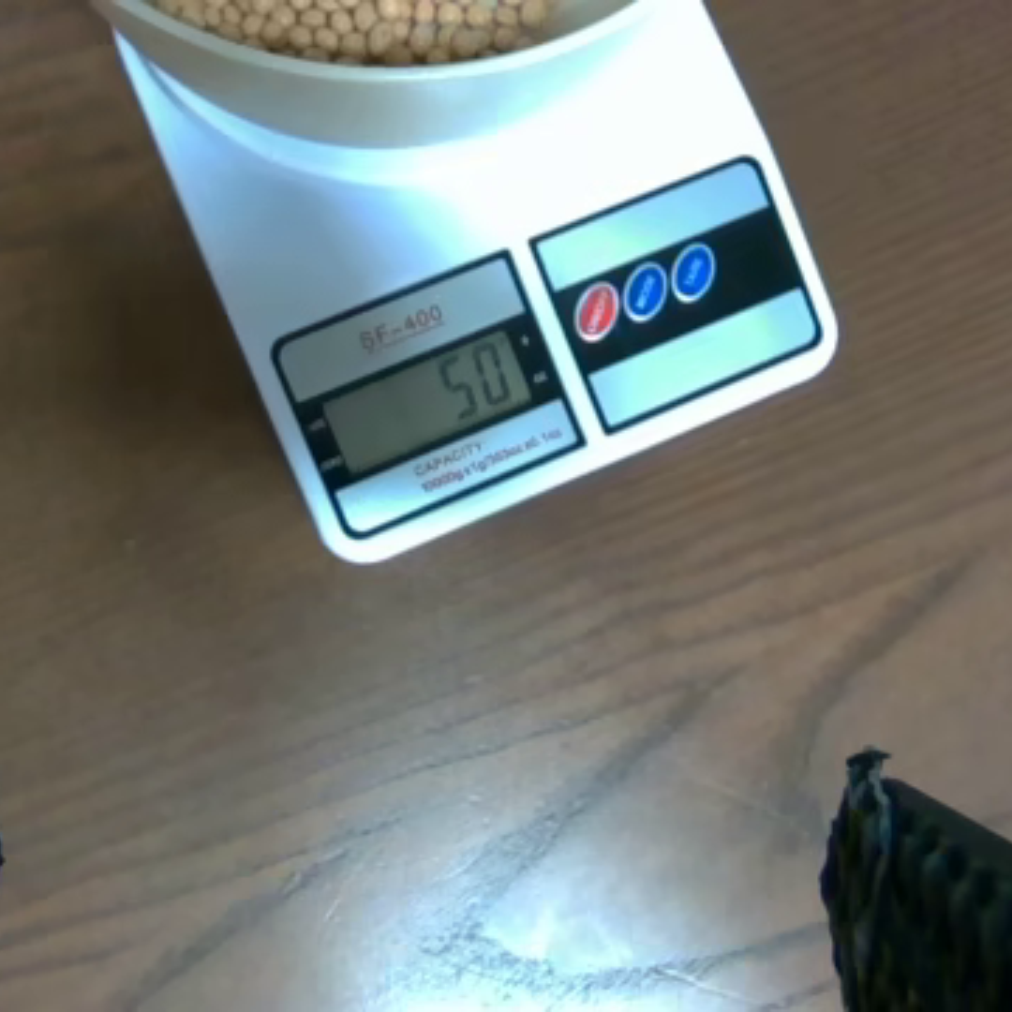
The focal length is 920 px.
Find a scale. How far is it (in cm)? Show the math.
Location: (515, 296)
Opposite edges: (226, 311), (745, 96)
Apparent span = √((745 − 226)² + (311 − 96)²) = 562 px
True span ≈ 15.0 cm
Distance = focal length × true span / apparent span = 920 × 15.0 / 562 = 24.6 cm
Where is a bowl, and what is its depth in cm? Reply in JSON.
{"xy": [366, 108], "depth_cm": 16.8}
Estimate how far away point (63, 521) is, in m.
0.244
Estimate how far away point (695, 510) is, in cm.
25.4
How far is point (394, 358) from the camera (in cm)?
23.4
